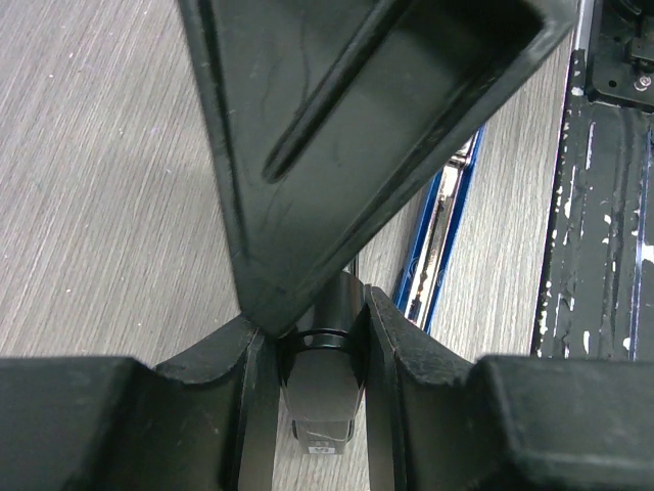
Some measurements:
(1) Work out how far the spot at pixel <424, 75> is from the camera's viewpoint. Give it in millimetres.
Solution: 69
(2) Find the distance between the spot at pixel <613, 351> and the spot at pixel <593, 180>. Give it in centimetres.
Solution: 12.0
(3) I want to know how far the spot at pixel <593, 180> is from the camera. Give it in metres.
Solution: 0.288
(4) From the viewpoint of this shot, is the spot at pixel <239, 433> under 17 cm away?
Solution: Yes.
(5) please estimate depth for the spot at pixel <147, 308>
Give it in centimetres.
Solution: 26.0
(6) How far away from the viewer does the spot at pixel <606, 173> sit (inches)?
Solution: 11.4
